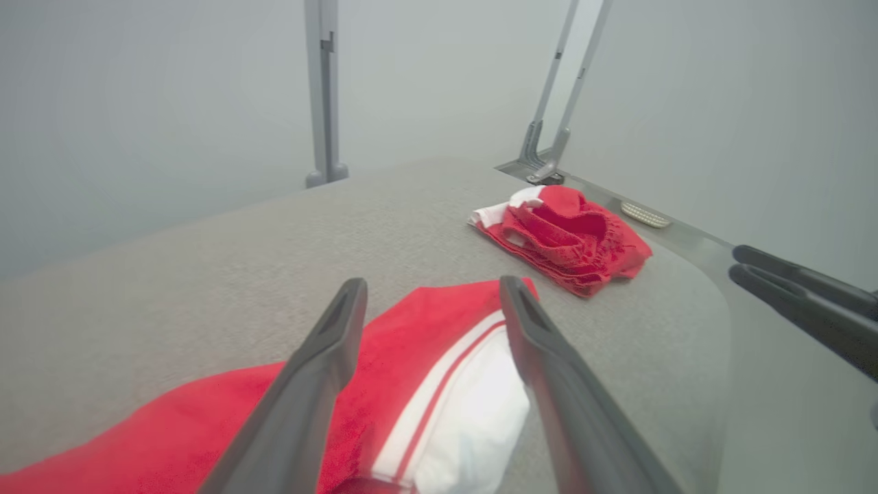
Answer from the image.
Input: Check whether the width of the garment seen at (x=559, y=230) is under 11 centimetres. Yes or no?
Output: No
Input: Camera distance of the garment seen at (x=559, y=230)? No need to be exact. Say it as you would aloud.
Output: Thirty-four centimetres
